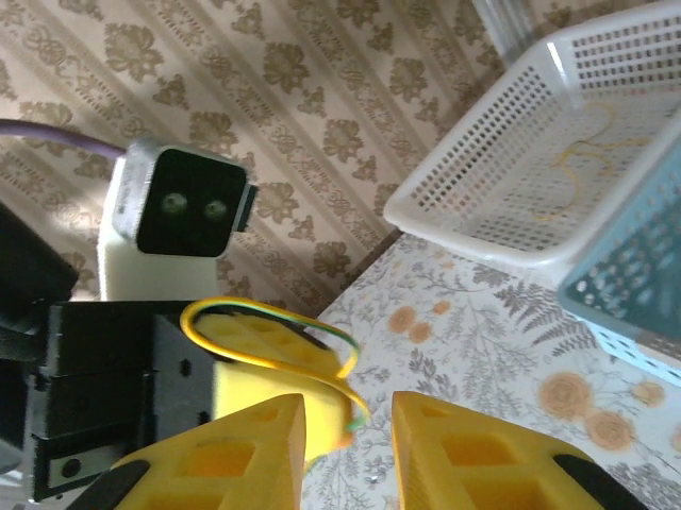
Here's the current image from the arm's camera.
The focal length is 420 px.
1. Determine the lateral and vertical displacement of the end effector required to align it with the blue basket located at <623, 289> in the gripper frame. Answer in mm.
226 millimeters right, 94 millimeters down
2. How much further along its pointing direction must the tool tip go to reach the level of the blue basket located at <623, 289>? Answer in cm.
21.7 centimeters
